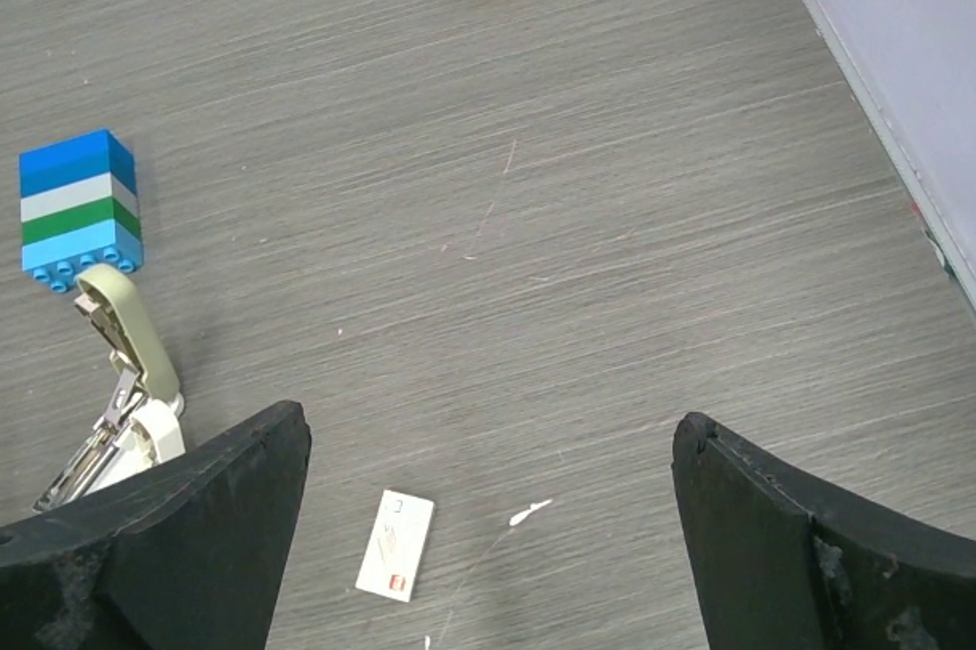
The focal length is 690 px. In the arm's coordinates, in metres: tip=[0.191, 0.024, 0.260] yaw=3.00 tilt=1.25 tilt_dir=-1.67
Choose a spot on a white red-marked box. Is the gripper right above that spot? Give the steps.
White red-marked box: pixel (396, 546)
Where the gripper would land: (547, 542)
Error right in the image ~ -0.080 m
Error up in the image ~ -0.003 m
Image right, in the arm's axes = (cos(yaw), sin(yaw)) = (cos(3.00), sin(3.00)) = (-0.990, 0.141)
Image up, in the arm's axes = (-sin(yaw), cos(yaw)) = (-0.141, -0.990)
Move = error right * image right + error up * image up = -0.080 * (-0.990, 0.141) + (-0.003) * (-0.141, -0.990) = (0.080, -0.008) m
Goal = tip + move = (0.191, 0.024) + (0.080, -0.008) = (0.271, 0.016) m
Length of the move = sqrt(0.080**2 + (-0.008)**2) = 0.080 m
Lined up (within 0.02 m)? 0.080 >= 0.02, so no
